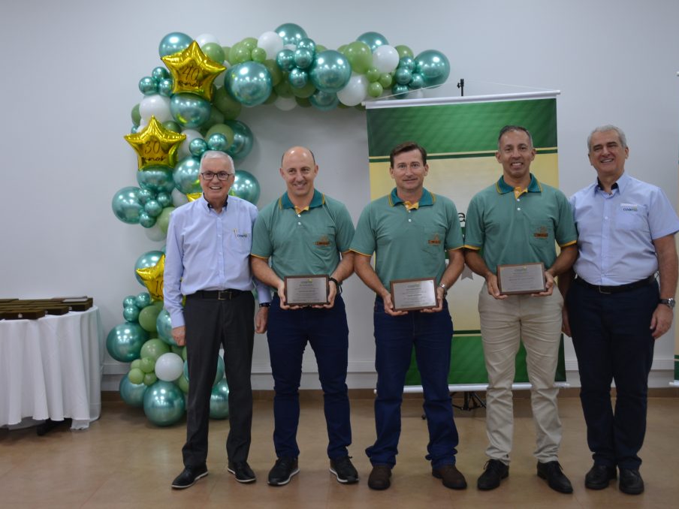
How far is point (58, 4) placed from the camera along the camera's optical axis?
16.2 feet

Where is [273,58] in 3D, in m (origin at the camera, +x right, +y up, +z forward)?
(-0.46, 1.37, 4.35)

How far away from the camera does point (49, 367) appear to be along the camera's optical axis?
13.7 feet

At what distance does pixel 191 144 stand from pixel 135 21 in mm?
1432

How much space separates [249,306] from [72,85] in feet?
9.45

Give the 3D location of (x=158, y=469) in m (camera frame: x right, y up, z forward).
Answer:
(-1.03, -1.22, 3.50)

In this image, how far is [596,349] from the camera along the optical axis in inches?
120

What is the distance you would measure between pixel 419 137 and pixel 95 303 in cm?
289

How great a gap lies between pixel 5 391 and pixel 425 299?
2.94m

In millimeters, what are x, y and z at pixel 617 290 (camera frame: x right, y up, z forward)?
(1306, -168, 2962)

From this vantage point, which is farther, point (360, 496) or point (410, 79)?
point (410, 79)

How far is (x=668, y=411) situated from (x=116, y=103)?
4.74 meters

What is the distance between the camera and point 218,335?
10.5ft

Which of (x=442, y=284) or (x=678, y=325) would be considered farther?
(x=678, y=325)

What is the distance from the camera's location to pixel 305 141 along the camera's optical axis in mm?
4917

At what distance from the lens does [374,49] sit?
14.7 ft

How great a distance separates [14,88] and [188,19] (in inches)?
59.7

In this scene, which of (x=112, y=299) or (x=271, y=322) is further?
(x=112, y=299)

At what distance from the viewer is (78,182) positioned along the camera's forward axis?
498cm

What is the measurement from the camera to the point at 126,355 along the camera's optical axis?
14.9ft

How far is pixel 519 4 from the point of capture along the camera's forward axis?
484 cm
